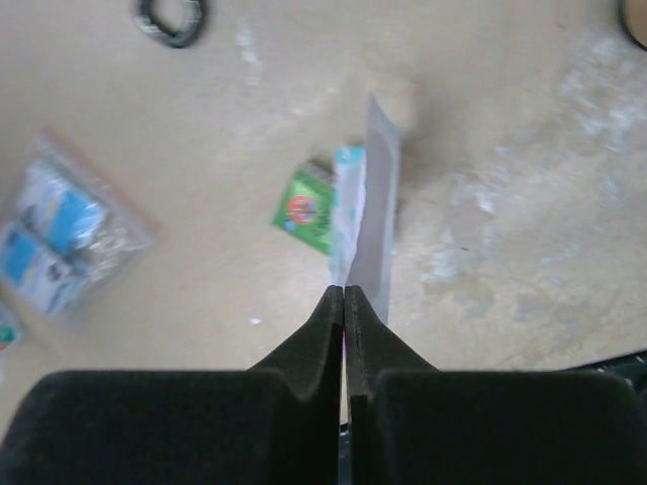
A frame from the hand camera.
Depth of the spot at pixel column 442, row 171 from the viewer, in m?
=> 0.212 m.
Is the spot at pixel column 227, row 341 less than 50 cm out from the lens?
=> Yes.
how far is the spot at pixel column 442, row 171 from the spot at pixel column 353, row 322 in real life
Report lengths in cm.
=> 13.0 cm.
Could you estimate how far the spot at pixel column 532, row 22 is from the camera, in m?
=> 0.176 m.
